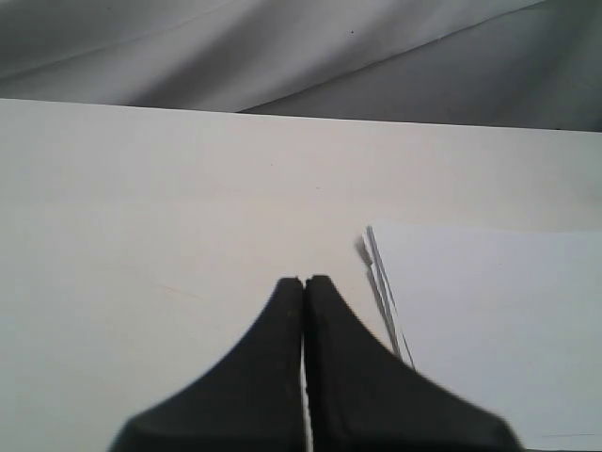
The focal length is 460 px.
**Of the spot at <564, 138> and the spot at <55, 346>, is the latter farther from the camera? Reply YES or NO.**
NO

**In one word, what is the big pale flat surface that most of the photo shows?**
Table

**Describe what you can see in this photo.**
A pale, smooth surface fills most of the view, with a flat white sheet and a thin grey strip lying on it at the right. A dark pointed shape, probably part of the gripper, rises from the bottom edge. Behind the far edge of the surface is a grey background.

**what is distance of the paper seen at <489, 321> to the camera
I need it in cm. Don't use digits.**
Thirty-seven centimetres

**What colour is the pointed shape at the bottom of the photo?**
It is black.

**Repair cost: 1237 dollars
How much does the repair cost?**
1237 dollars

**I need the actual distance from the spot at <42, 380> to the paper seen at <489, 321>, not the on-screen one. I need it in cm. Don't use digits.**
Thirty-two centimetres

